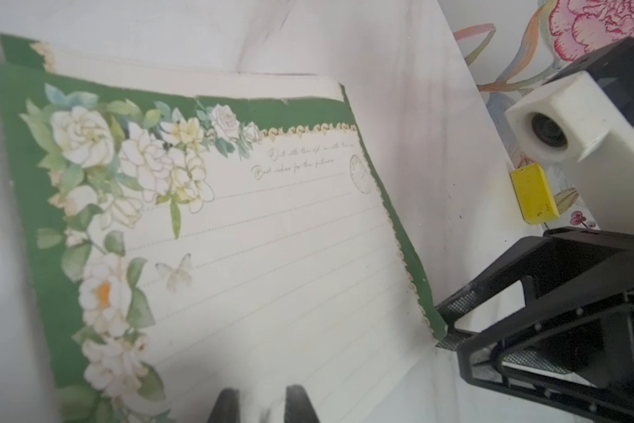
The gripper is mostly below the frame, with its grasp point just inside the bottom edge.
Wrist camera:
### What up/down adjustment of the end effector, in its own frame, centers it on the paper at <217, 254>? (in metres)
up 0.023 metres

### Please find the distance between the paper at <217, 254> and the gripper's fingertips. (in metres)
0.042 metres

